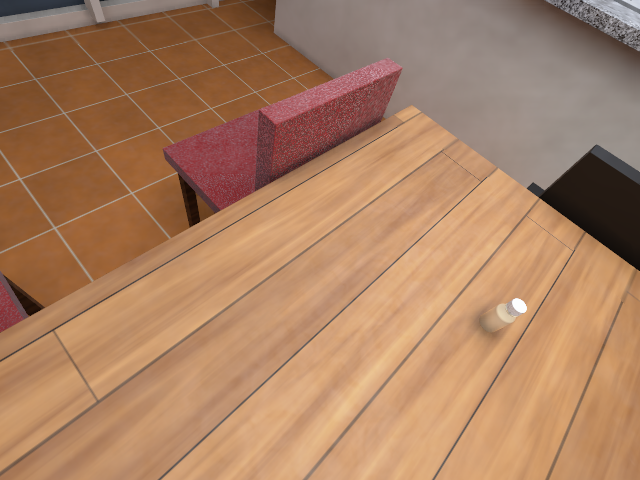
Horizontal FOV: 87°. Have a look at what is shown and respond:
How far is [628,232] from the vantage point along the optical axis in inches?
31.45

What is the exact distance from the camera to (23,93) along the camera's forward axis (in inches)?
68.07

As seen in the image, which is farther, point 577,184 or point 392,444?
point 577,184

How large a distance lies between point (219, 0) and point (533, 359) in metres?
3.108

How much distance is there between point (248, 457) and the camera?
453 millimetres

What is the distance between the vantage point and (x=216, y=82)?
2.077 metres

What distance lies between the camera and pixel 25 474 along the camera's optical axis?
1.318 ft

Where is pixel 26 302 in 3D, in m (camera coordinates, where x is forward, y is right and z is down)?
(1.021, -0.885, 0.188)

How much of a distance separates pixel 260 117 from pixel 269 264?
0.276 meters

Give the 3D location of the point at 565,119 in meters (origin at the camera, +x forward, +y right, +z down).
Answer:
(1.521, 1.103, -0.541)

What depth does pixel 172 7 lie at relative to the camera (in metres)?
2.412

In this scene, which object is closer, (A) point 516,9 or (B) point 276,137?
(B) point 276,137

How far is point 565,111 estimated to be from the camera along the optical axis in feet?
4.938

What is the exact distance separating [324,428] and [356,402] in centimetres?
6.1

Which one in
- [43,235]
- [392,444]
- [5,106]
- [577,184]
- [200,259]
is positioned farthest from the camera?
[5,106]

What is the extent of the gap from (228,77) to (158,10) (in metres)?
0.834

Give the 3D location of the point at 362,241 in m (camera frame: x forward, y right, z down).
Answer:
(0.684, 0.086, 0.003)

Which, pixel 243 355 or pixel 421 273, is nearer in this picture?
pixel 243 355

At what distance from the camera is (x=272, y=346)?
537 mm

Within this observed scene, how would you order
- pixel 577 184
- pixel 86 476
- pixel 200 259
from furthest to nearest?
pixel 577 184
pixel 200 259
pixel 86 476

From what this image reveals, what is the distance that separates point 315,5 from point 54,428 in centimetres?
244.8

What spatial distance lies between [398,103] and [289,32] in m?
1.003

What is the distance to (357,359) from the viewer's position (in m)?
0.552
